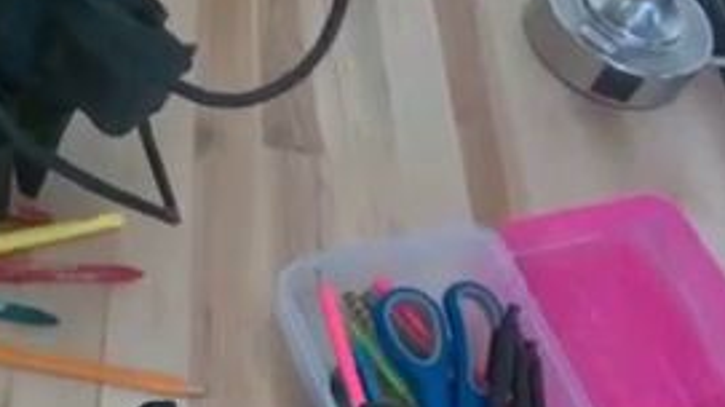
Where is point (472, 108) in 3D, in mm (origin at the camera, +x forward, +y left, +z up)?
(622, -70, 62)

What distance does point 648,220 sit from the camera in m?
0.58

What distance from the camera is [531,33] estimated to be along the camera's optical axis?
2.233 ft

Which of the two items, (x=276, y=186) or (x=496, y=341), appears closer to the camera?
(x=496, y=341)

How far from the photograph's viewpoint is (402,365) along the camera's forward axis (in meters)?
0.45

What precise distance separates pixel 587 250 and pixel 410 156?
12.1 centimetres

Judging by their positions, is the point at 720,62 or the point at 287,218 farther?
the point at 720,62

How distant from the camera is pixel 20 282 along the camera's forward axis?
43.1cm

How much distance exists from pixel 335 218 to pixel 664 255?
0.669ft

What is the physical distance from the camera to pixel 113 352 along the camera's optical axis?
1.402 feet

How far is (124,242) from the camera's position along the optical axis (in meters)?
0.47

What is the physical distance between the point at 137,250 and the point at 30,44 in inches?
5.49

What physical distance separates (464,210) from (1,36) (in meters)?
0.30

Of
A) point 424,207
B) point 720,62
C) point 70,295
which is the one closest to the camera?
point 70,295

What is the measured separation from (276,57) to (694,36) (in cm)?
30.1

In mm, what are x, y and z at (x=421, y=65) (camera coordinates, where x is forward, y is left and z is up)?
(630, -37, 93)

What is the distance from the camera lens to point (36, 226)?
44.4 centimetres

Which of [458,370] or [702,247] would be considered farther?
[702,247]

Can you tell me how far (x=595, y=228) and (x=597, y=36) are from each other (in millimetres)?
158

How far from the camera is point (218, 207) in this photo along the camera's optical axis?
0.50 meters

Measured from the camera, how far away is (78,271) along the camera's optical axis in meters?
0.45

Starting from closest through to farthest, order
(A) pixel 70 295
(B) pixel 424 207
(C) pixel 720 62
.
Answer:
(A) pixel 70 295 → (B) pixel 424 207 → (C) pixel 720 62

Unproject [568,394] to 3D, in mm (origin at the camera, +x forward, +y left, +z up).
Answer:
(461, -102, -98)
